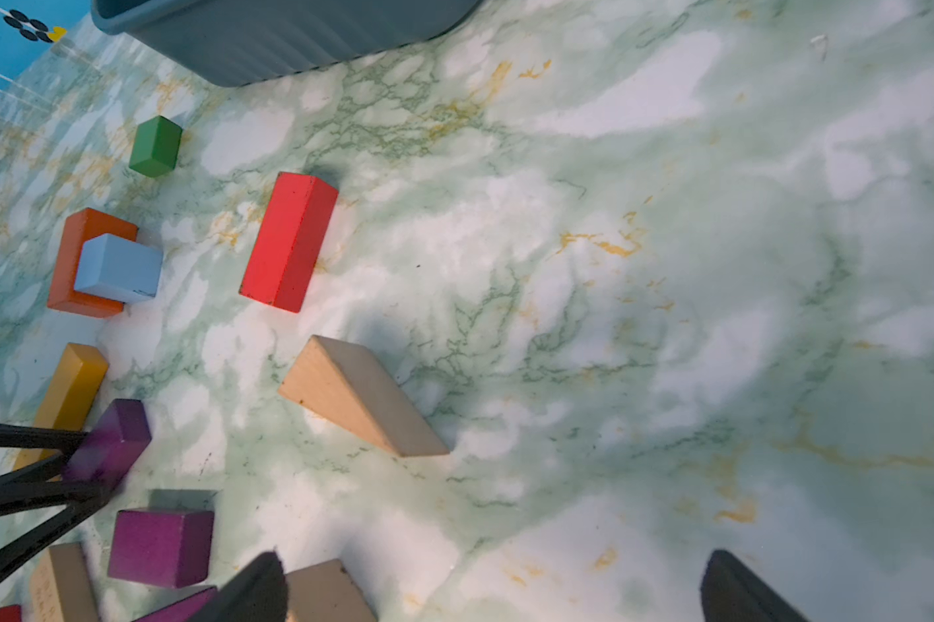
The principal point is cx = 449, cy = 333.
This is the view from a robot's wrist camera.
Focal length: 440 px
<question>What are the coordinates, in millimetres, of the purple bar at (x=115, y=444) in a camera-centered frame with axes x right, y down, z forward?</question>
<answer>(-195, 60, 236)</answer>
